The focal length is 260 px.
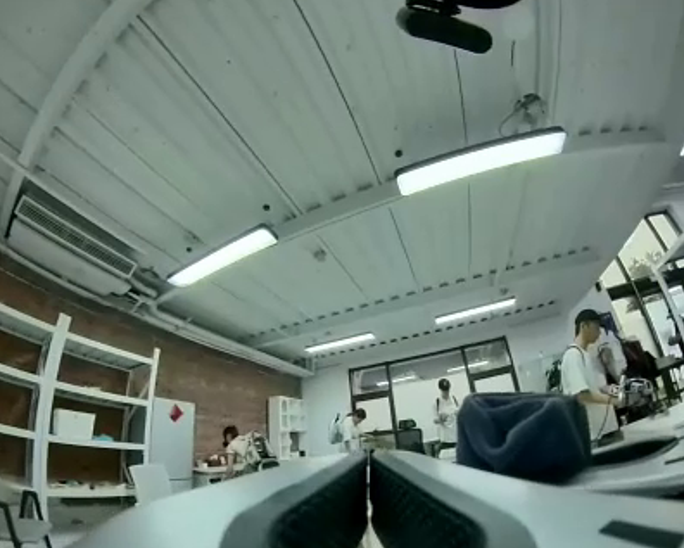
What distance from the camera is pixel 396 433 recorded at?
4.063 metres

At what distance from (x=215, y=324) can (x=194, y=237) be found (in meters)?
2.032

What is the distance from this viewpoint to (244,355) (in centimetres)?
415.8

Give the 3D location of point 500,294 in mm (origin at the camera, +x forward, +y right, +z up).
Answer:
(3878, 2614, -277)

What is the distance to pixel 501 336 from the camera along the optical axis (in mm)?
4510

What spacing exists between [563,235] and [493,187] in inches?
60.06

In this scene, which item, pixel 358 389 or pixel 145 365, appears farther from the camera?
pixel 358 389

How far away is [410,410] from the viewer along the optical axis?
4.545 meters

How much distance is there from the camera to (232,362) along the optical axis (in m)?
4.068

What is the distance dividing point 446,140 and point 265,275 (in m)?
2.330

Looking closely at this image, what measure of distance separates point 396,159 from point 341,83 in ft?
2.304

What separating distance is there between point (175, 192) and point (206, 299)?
70.01 inches

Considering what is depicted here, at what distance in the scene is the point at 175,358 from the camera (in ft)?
10.316

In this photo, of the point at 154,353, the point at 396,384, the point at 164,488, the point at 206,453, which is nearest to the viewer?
the point at 164,488

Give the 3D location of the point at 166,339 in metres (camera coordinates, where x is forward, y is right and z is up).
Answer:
(3.127, -2.395, -0.809)

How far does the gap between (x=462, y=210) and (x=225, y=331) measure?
400.8 centimetres

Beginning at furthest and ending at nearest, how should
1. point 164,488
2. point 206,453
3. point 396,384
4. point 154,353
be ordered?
1. point 396,384
2. point 206,453
3. point 154,353
4. point 164,488

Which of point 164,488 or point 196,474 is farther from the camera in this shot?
point 196,474

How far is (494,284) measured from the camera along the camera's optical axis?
3278mm

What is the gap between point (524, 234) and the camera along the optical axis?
268.8cm

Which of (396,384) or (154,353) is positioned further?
(396,384)

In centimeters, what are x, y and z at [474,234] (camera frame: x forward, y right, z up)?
(268.7, 143.9, 47.4)

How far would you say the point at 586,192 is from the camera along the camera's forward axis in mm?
2105
